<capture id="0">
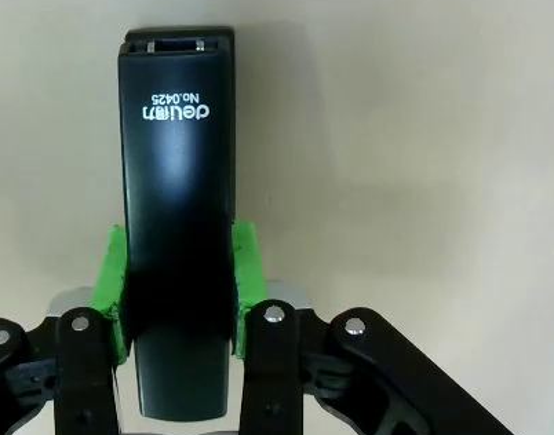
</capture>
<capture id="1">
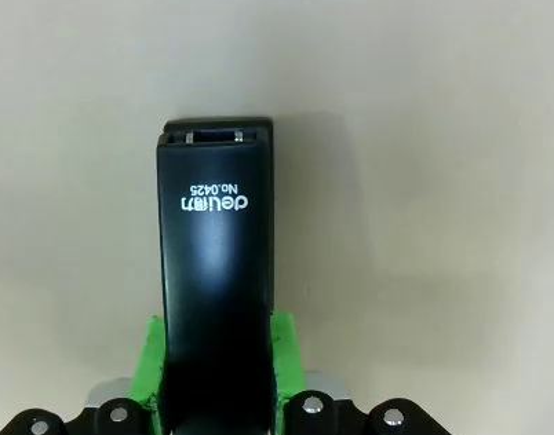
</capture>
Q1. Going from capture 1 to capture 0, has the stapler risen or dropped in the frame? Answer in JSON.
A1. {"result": "risen"}

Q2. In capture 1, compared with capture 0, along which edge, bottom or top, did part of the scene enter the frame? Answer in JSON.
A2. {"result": "top"}

